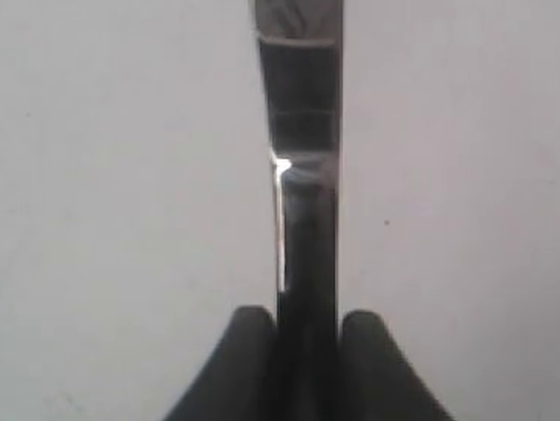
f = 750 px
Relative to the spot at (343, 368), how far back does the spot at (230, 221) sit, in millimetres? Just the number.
68

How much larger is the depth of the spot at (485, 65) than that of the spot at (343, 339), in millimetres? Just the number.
58

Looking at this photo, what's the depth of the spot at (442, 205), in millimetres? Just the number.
173

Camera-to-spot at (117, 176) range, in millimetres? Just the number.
174

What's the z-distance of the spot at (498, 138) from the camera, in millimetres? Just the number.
172

